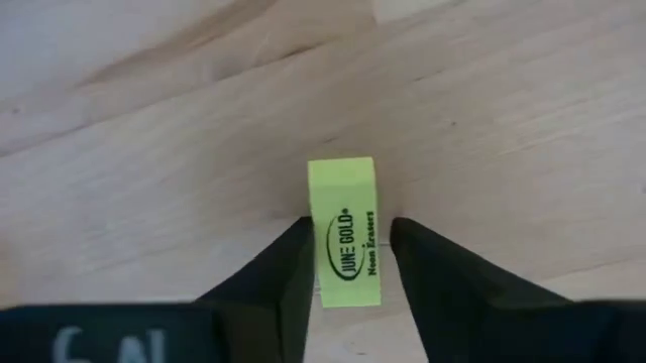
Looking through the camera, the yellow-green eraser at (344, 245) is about 94 millimetres away.
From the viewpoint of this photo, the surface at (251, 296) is 60 millimetres away.
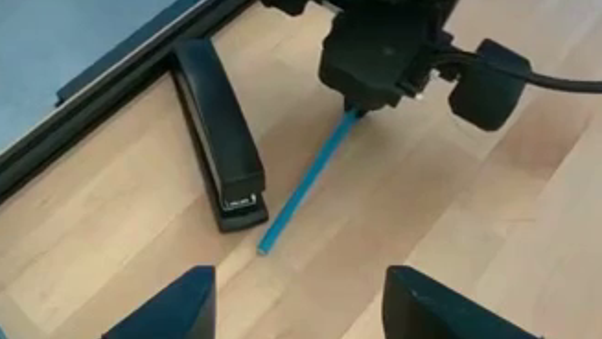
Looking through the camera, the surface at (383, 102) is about 369 millimetres away.
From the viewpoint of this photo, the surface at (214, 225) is 422 millimetres away.
